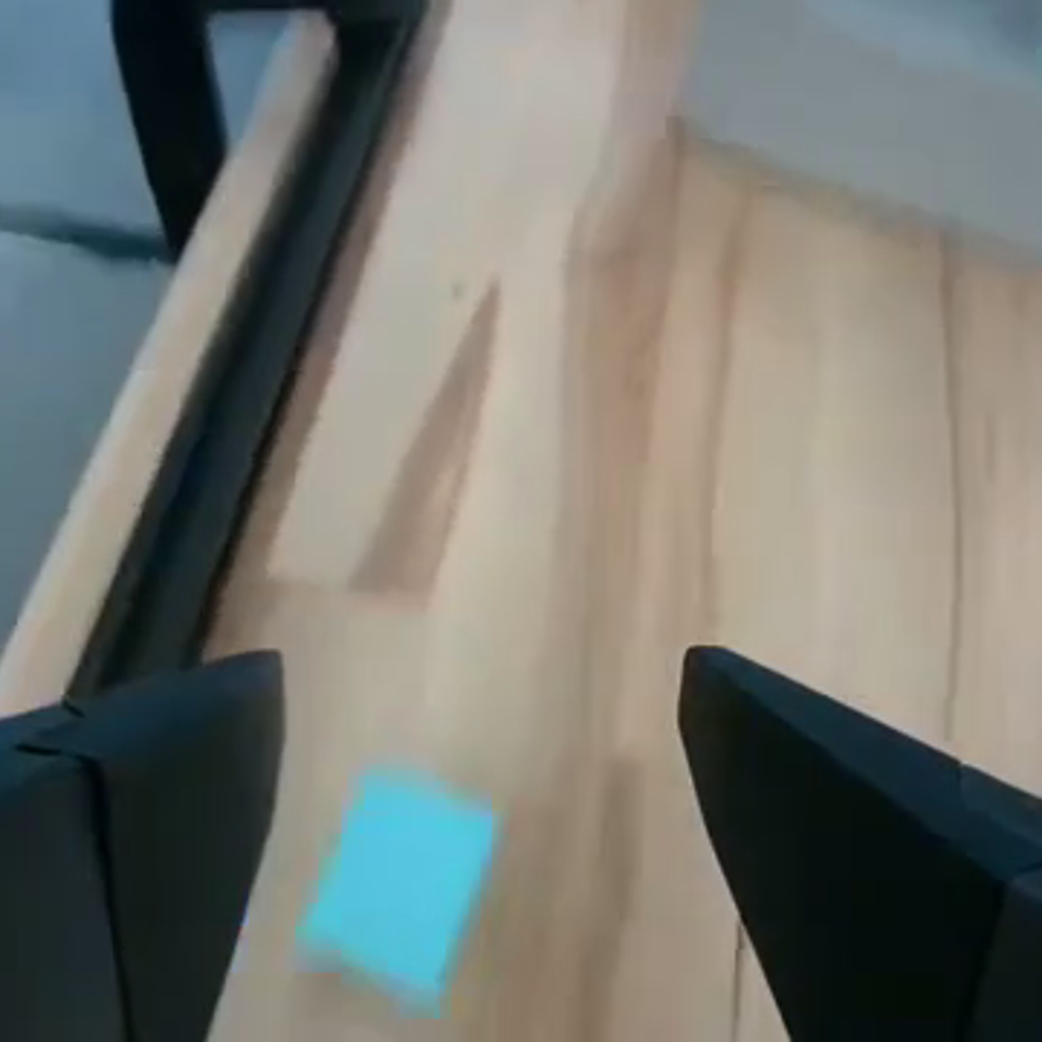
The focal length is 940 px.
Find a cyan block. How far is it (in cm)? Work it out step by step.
Location: (383, 924)
Edges: (366, 977), (445, 790)
Apparent size = √((445 - 366)² + (977 - 790)²) = 203 px
True size ≈ 4.0 cm
Depth = focal length × true size / apparent size = 940 × 4.0 / 203 = 18.5 cm
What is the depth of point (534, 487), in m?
0.237
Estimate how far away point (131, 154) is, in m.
1.462
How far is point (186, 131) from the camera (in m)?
0.319
